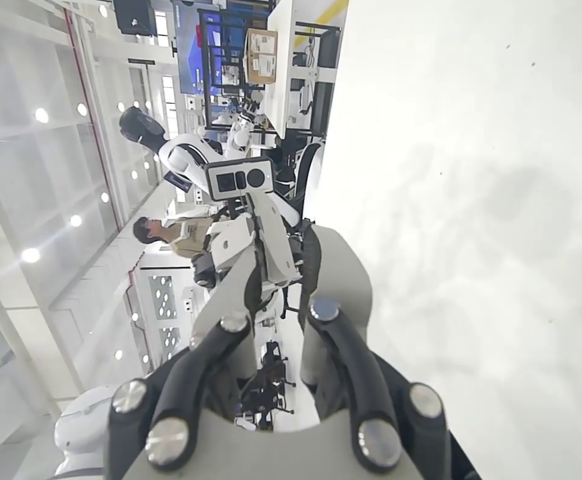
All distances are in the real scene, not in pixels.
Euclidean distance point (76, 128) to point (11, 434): 17.9 ft.
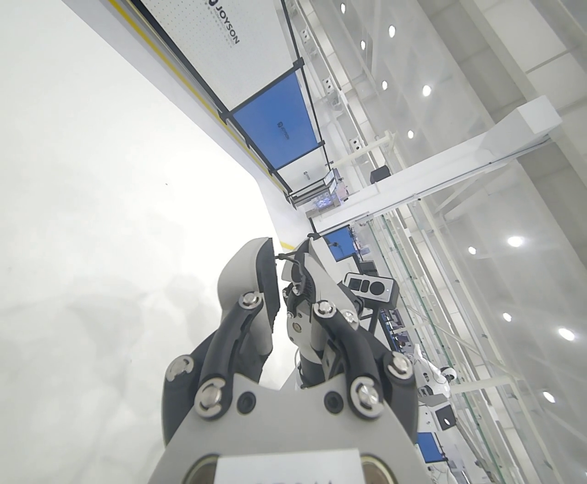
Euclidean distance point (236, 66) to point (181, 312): 7.6 ft.
